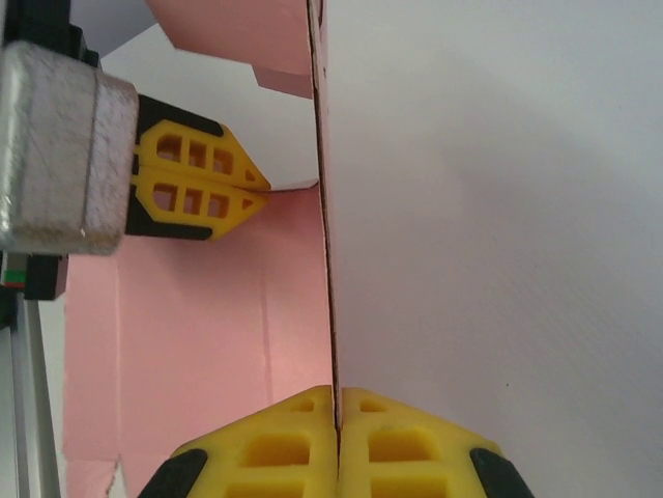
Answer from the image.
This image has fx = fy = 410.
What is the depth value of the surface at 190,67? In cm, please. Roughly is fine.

47 cm

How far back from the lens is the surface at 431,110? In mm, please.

333 mm

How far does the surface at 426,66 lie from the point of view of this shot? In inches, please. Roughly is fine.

14 in

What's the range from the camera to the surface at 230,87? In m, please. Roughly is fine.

0.43 m

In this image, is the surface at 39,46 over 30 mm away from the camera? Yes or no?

yes

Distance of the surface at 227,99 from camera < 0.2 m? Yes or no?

no

